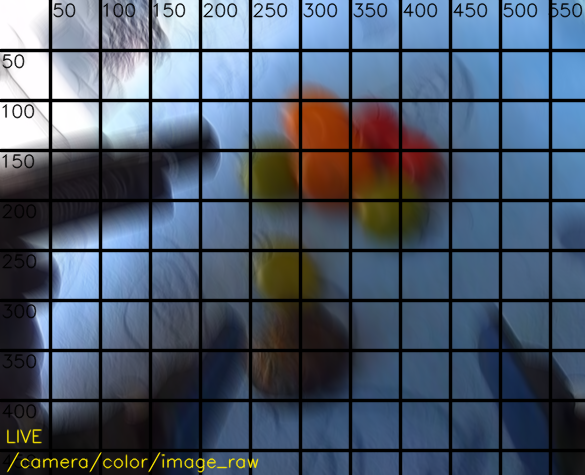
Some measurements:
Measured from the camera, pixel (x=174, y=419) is 7.7 centimetres away.
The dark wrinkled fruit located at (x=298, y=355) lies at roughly 14.0 centimetres from the camera.
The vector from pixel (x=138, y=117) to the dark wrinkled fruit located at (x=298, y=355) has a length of 33.2 centimetres.
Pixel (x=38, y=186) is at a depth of 9.5 centimetres.
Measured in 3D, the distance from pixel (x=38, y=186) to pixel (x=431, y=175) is 15.6 centimetres.
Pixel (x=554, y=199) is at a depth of 14.8 centimetres.
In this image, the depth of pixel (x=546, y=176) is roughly 15.7 centimetres.
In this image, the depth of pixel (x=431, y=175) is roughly 17.2 centimetres.
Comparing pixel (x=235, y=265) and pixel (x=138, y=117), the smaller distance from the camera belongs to pixel (x=235, y=265).
